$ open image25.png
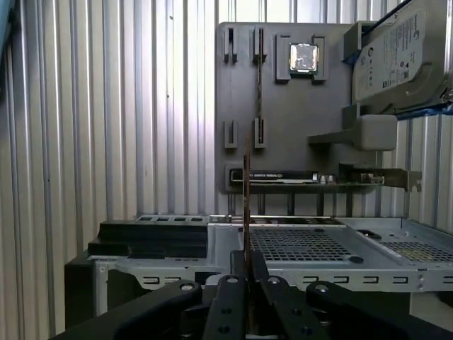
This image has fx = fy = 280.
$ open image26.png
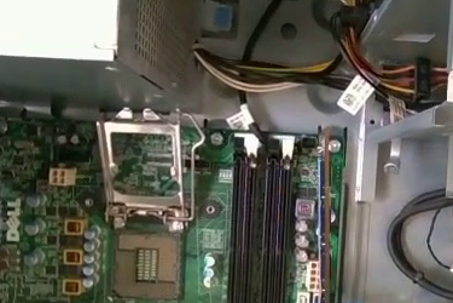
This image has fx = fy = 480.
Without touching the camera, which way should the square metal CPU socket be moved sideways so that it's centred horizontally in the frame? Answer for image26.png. Right.
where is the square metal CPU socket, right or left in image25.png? Right.
